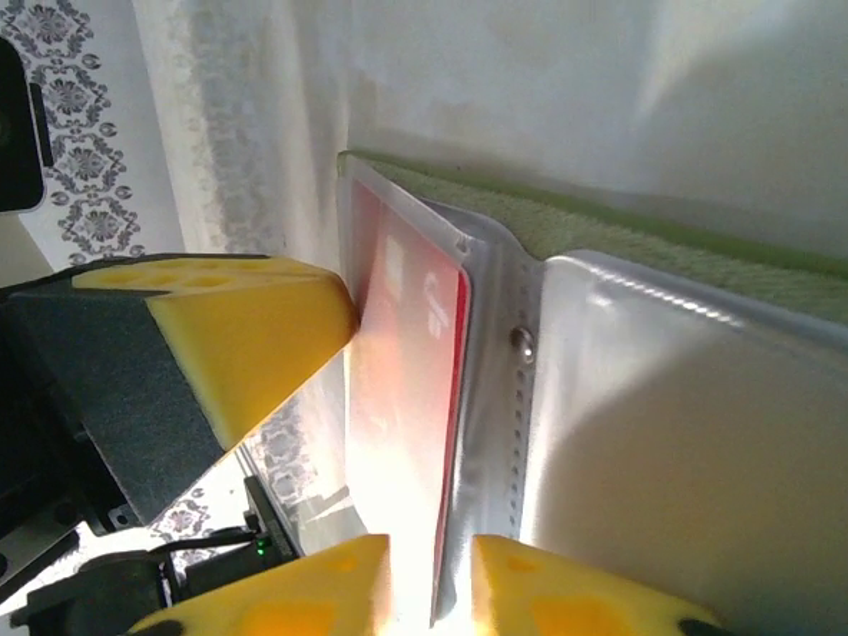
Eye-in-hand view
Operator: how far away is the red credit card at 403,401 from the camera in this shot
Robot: Somewhere near 12.7 centimetres.
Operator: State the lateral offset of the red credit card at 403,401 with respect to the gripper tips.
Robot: Something like 0.7 centimetres to the left.
